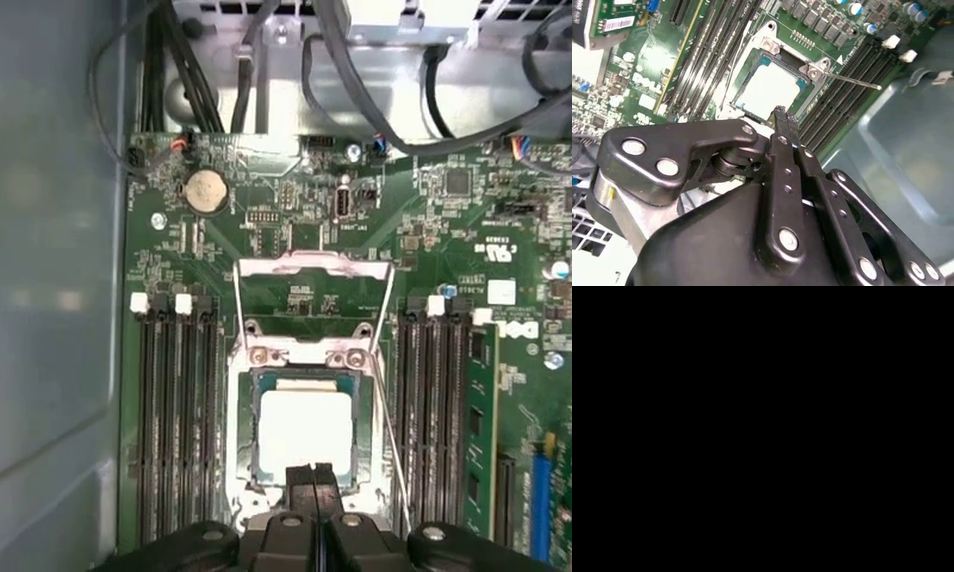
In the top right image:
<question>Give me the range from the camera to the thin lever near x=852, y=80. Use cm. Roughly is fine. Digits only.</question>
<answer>17</answer>
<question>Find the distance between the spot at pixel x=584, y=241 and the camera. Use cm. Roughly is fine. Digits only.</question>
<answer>23</answer>
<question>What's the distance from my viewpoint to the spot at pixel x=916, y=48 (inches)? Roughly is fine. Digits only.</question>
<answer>8</answer>
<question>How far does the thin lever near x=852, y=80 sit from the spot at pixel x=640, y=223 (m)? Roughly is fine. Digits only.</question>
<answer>0.15</answer>
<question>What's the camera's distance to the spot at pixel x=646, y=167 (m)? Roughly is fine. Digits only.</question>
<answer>0.07</answer>
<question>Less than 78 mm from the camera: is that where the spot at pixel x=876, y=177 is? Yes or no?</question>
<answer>no</answer>
